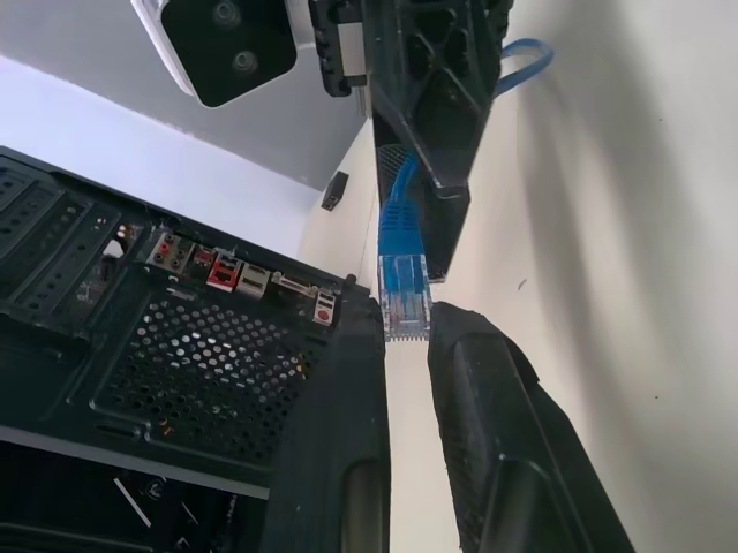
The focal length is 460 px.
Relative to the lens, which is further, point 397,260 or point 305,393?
point 397,260

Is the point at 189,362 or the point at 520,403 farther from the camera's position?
the point at 189,362

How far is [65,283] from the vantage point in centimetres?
27.8

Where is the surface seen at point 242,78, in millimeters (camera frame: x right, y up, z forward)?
(-40, 65, 145)

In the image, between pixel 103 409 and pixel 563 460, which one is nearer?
pixel 563 460

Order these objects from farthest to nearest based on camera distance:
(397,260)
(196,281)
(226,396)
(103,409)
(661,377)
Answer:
(196,281)
(226,396)
(103,409)
(661,377)
(397,260)

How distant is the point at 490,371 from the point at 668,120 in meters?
0.14

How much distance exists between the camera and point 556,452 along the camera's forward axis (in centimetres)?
6.2

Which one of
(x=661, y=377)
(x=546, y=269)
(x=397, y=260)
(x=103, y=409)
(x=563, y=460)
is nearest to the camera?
(x=563, y=460)

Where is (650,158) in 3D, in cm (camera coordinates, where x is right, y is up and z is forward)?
(10.0, 4.3, 15.8)

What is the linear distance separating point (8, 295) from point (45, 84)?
729mm

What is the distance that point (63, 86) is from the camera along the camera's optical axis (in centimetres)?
79.6

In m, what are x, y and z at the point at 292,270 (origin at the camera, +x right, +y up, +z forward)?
(-0.063, 0.007, 0.376)

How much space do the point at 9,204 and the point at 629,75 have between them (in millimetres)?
361

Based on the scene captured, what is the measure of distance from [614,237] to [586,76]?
0.10m

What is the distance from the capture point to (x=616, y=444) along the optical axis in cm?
13.2

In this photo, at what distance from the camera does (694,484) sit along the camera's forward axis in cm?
11.0

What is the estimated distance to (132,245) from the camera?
12.53 inches

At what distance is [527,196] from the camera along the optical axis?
220 mm

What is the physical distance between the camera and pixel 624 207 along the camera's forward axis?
161mm

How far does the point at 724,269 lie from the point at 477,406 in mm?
100

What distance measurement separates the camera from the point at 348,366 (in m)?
0.07
